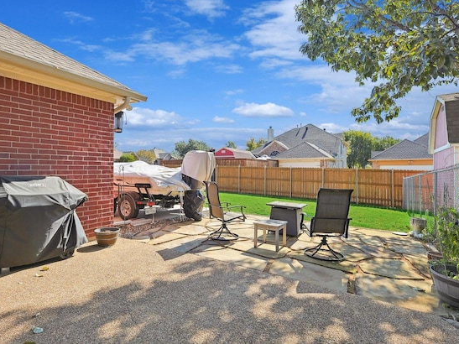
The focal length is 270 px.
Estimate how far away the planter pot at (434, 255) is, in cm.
453.9
